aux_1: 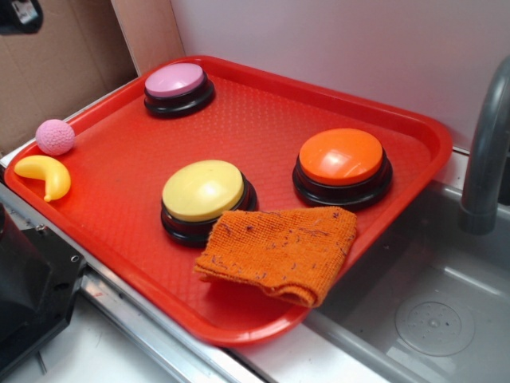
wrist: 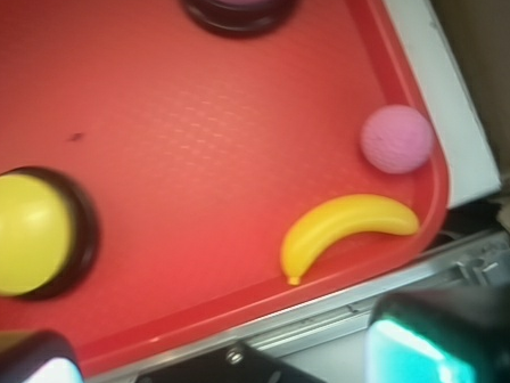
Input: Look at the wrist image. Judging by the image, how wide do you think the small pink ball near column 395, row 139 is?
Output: 0.043 m
